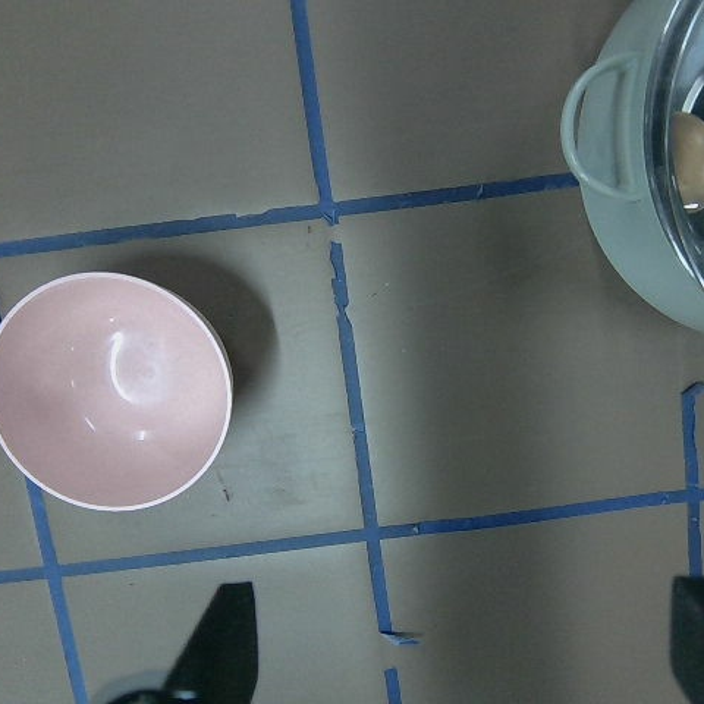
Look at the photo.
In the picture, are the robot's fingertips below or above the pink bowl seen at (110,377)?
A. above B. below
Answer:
B
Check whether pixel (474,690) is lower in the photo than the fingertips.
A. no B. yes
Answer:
B
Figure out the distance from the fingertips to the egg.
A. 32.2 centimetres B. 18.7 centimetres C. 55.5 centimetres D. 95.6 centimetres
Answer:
A
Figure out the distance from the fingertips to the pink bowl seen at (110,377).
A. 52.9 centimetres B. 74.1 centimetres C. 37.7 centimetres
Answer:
C
